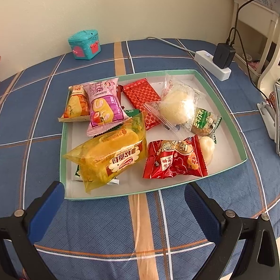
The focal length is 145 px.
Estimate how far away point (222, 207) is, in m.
0.168
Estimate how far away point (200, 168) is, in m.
0.159
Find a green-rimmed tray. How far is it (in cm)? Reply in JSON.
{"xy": [227, 151], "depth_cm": 20.9}
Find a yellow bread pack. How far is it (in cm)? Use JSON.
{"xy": [107, 154], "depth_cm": 15.4}
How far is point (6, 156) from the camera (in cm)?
25.7
